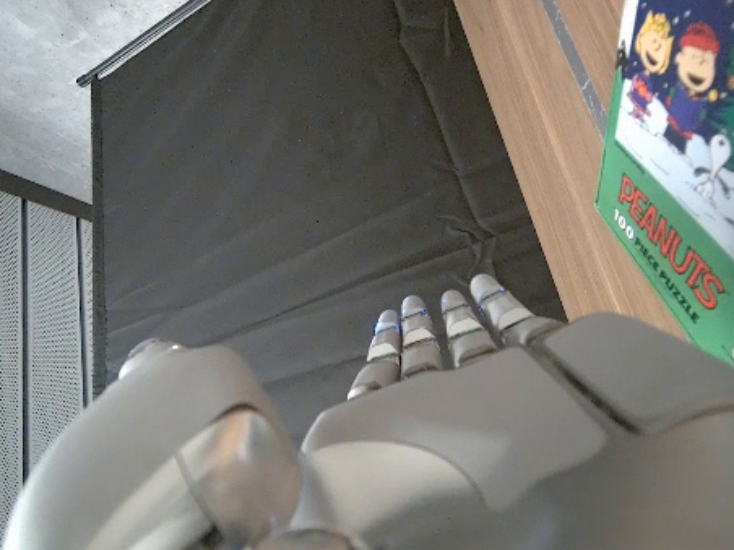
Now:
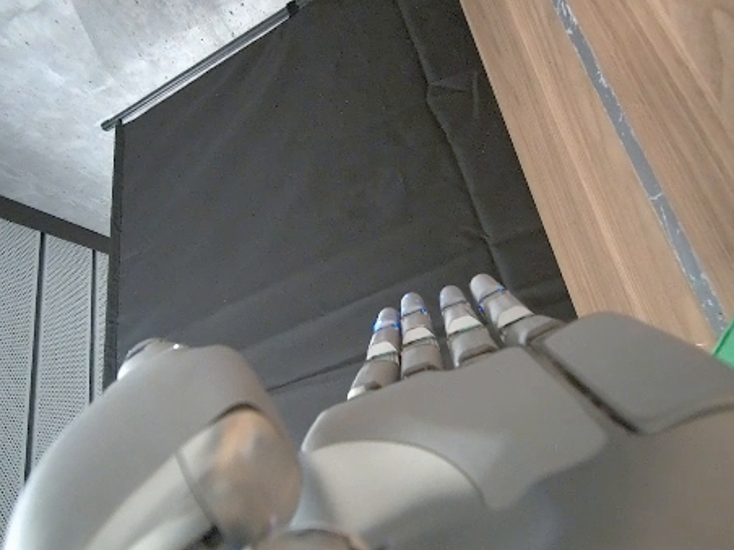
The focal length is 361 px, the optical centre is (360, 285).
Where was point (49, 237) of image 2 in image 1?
[31, 204]
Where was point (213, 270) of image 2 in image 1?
[195, 217]
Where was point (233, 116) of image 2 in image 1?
[209, 65]
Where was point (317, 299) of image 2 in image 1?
[296, 238]
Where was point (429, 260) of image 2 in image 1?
[400, 195]
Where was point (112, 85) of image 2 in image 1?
[85, 38]
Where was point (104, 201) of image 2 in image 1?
[85, 166]
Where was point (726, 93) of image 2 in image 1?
out of view
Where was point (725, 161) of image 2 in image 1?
hidden
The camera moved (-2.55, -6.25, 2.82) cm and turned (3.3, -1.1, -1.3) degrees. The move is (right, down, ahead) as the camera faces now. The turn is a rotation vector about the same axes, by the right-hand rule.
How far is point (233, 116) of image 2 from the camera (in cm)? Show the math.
Match in image 1: (209, 65)
Lens distortion: small, but non-square pixels can throw off triangulation
Depth by eye ≈ 80.8 cm
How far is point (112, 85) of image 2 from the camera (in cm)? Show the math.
Match in image 1: (85, 38)
Lens distortion: small, but non-square pixels can throw off triangulation
Depth by eye ≈ 97.5 cm
